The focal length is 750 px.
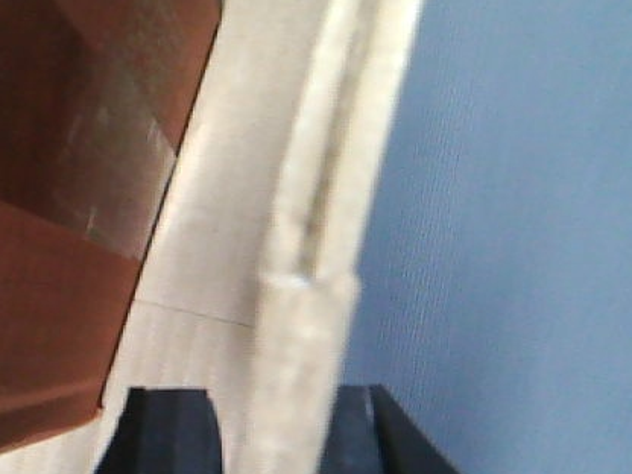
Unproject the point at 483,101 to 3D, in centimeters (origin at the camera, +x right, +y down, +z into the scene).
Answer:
(8.2, -6.7, 37.8)

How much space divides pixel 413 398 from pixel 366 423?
0.800 ft

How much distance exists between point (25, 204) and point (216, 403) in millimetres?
114

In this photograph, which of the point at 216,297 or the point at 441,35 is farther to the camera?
the point at 441,35

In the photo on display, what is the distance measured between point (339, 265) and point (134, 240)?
18.0 centimetres

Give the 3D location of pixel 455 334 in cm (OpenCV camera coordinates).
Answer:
(6.3, 4.5, 35.0)

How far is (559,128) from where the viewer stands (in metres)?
0.380

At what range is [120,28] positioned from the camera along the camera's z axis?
0.717ft

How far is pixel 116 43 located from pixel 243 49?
7.4 cm

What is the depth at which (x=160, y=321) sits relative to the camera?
0.877 ft

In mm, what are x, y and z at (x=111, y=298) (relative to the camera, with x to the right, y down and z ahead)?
(-69, 21, 249)

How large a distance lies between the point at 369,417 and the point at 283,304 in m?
0.027

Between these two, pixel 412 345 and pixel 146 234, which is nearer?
pixel 146 234

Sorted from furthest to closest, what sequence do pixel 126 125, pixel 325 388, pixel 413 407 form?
pixel 413 407 → pixel 126 125 → pixel 325 388

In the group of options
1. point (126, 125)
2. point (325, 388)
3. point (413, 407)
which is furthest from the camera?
point (413, 407)

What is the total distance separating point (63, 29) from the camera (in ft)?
0.612

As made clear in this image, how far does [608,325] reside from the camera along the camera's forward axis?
355 millimetres

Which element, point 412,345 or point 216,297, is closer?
point 216,297

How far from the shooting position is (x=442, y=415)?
1.118ft

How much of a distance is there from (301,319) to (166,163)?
0.622ft

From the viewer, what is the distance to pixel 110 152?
0.761 feet

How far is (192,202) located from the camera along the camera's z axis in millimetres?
276

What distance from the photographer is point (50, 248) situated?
210 millimetres
